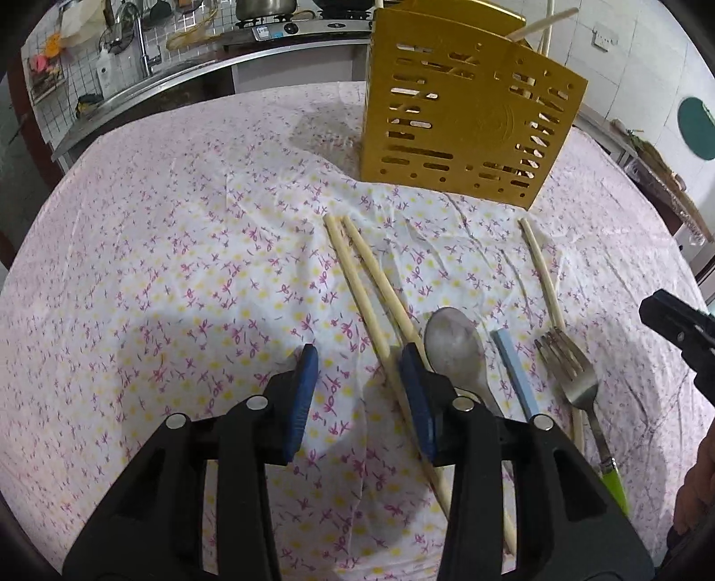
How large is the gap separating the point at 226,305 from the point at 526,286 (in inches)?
6.97

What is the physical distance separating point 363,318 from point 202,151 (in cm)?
22.2

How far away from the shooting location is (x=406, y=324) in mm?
132

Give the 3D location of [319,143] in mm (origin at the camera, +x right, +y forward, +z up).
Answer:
(-33, 218, 125)

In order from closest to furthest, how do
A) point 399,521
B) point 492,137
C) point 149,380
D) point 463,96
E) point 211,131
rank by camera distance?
point 399,521 < point 149,380 < point 463,96 < point 492,137 < point 211,131

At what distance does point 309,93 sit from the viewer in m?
0.301

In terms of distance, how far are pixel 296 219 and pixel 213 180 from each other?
8.9cm

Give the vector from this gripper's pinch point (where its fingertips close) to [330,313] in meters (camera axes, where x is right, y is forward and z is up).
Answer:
(-0.013, 0.005, 0.021)

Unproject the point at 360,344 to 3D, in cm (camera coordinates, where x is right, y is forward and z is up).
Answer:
(0.1, 12.8, -2.8)

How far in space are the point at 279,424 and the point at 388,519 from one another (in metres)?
0.069

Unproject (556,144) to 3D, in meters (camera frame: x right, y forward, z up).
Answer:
(0.150, 0.148, 0.107)

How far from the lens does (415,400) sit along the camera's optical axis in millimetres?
89

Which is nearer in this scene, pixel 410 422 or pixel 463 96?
pixel 410 422

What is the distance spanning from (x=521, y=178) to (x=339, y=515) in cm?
24.5

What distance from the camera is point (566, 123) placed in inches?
5.14

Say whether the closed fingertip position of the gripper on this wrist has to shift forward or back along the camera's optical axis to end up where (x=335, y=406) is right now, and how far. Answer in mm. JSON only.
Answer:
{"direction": "back", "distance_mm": 19}

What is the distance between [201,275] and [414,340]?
12.1 centimetres

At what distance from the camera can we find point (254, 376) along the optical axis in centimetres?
11.5

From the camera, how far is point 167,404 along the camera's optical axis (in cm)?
10.1

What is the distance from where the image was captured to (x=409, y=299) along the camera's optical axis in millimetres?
142

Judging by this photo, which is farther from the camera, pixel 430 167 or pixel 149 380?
pixel 430 167

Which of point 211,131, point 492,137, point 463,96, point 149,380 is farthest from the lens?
point 211,131

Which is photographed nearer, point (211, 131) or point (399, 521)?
point (399, 521)

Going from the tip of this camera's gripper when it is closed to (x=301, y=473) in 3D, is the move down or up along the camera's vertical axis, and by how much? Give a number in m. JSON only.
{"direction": "down", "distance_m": 0.044}

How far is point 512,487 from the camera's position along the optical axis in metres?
0.089

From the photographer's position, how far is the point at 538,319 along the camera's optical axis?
142mm

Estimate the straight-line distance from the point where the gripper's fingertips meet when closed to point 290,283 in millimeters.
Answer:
52
